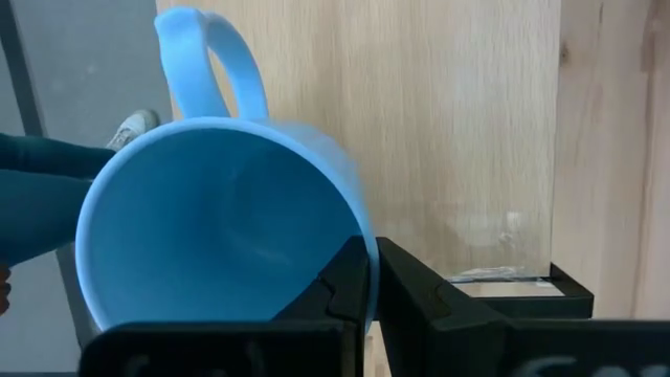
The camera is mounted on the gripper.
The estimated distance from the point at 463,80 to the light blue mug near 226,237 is 0.14m.
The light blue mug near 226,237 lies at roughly 0.15m from the camera.
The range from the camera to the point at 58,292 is 1.36m.
